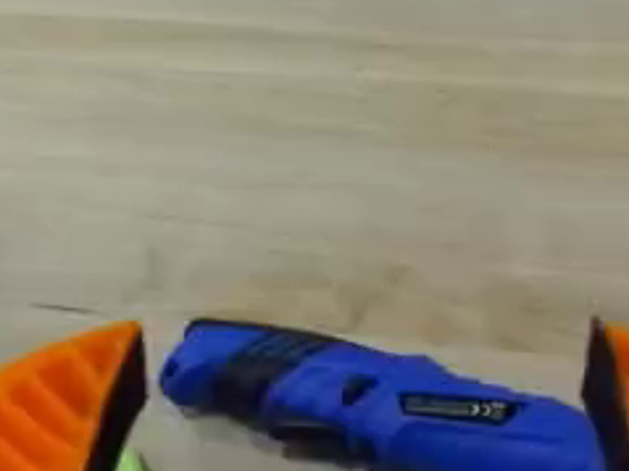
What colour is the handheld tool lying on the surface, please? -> Blue with black parts.
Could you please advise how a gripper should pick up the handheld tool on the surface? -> Please grip it firmly across the narrow width of its body, taking care not to press any buttons or switches.
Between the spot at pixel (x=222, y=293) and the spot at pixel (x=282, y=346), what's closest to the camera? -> spot at pixel (x=282, y=346)
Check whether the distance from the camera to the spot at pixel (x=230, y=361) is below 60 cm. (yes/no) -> Yes.
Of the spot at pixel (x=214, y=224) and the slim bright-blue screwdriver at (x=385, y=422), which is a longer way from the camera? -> spot at pixel (x=214, y=224)
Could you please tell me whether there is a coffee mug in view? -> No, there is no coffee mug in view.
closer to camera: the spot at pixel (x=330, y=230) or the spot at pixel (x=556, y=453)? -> spot at pixel (x=556, y=453)
